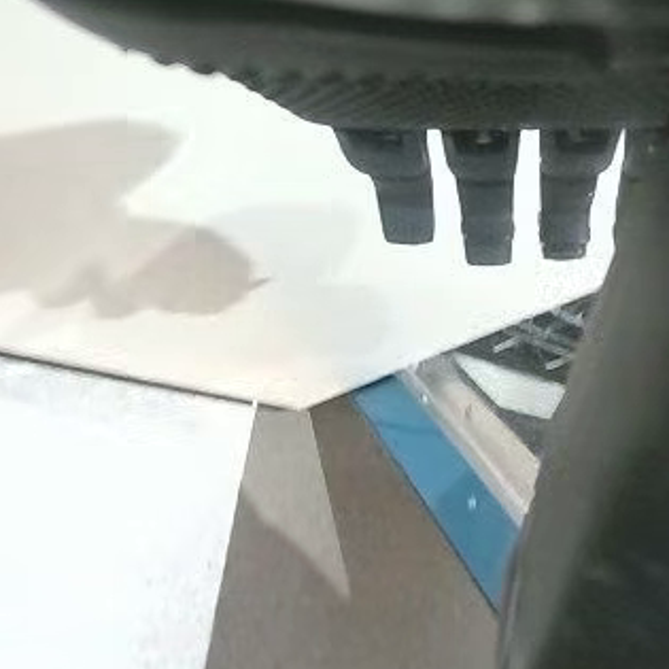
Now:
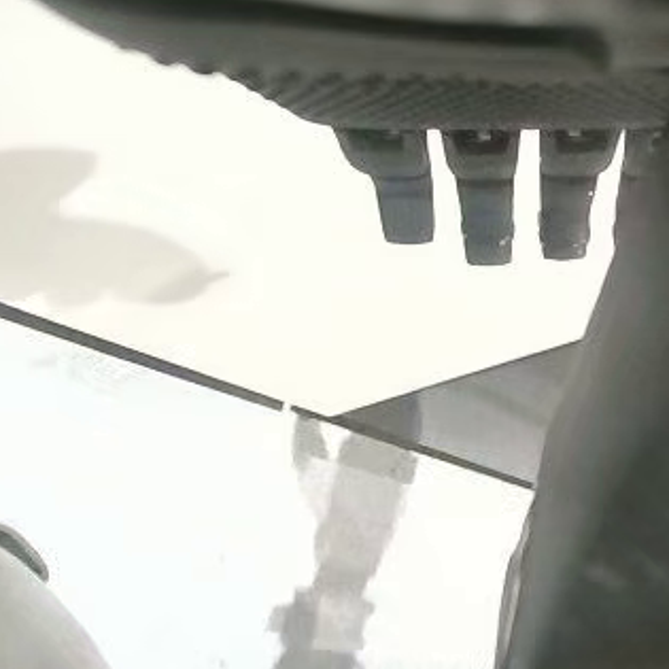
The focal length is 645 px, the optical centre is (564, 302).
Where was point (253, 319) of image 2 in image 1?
[198, 318]
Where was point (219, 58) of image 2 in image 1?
on the gripper
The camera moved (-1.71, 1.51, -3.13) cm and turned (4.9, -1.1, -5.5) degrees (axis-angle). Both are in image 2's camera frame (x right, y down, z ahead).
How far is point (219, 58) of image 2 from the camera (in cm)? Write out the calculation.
Same point in image 1: it moves with the camera, so can't triangulate
Depth by eye ≈ 6.7 cm
